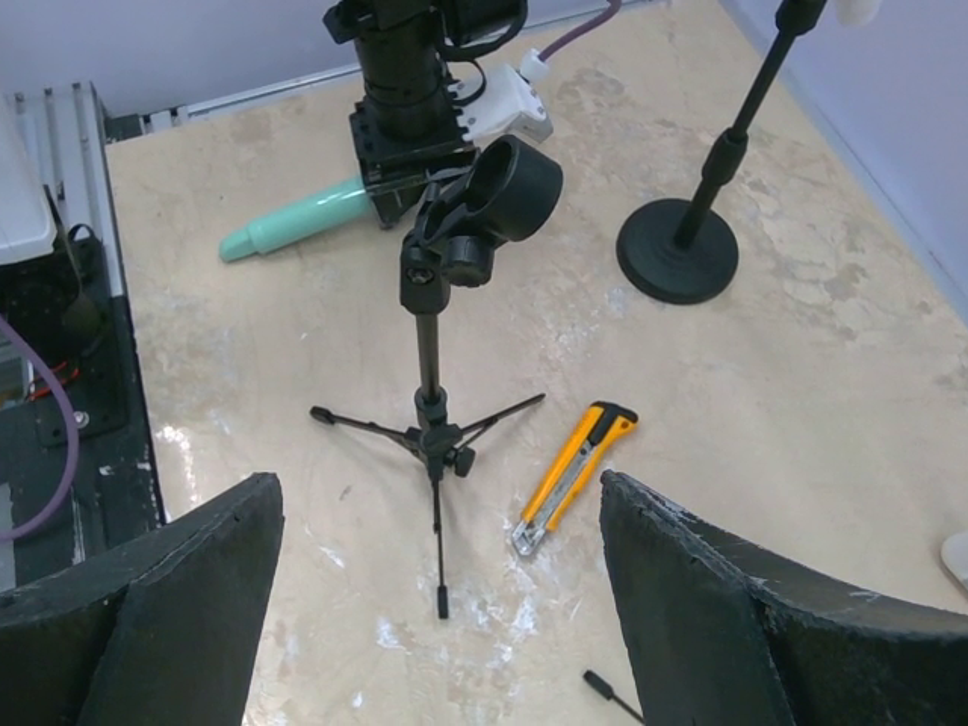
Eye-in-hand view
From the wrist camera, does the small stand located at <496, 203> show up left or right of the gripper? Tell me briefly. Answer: Should be right.
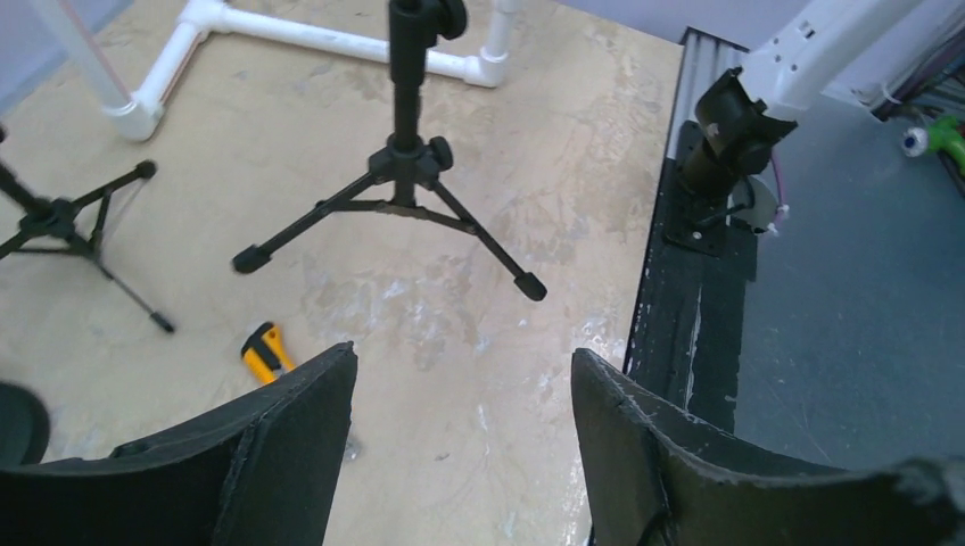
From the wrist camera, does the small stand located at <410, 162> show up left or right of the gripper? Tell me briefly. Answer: Should be left.
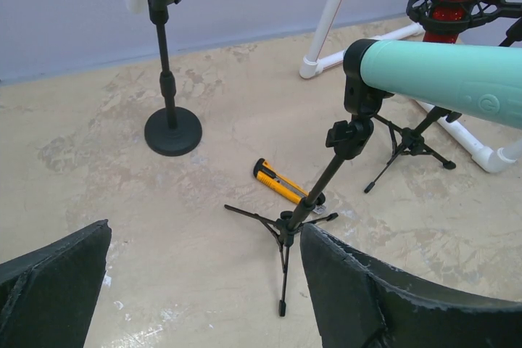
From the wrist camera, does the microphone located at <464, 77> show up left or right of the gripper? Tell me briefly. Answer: Should be right.
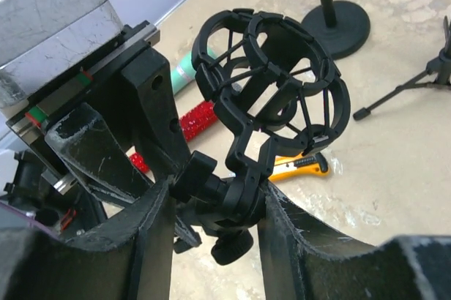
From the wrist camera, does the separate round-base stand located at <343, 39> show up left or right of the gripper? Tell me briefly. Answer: Should be right.
